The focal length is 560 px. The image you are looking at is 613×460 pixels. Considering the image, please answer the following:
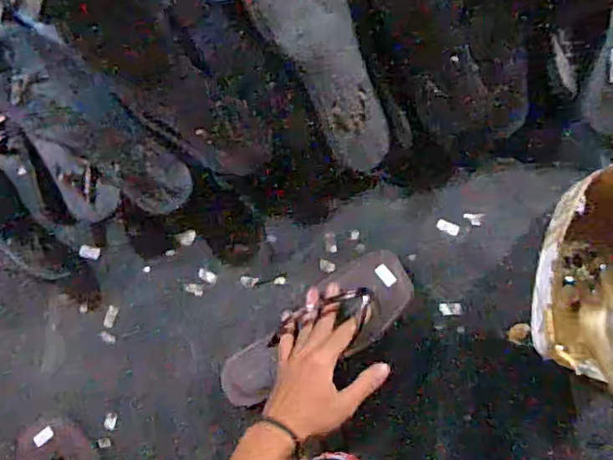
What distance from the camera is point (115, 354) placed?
2.139ft

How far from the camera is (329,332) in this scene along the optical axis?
577 millimetres

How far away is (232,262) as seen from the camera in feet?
2.13

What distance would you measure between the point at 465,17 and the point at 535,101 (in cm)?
11.3

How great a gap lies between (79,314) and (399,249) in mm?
387

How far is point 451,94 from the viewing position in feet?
1.97

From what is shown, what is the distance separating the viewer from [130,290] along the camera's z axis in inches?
26.10

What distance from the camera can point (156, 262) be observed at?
0.66m

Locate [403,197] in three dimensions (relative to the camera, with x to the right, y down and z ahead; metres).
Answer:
(0.107, -0.032, 0.623)

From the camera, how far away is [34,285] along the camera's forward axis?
26.84 inches

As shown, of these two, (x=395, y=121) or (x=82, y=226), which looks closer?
(x=395, y=121)

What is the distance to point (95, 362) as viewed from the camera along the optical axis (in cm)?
65.1

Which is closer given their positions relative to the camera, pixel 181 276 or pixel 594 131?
pixel 594 131

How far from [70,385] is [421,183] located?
1.537 feet

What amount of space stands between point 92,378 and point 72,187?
22.2 centimetres

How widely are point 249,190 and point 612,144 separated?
389mm

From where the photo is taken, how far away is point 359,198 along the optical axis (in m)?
0.63

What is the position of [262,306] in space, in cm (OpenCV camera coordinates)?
(-5.1, 9.1, 64.0)

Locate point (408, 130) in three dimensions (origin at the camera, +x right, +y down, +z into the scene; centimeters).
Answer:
(10.8, -10.2, 60.8)

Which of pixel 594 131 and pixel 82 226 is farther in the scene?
pixel 82 226

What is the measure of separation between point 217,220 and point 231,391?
19.7 centimetres
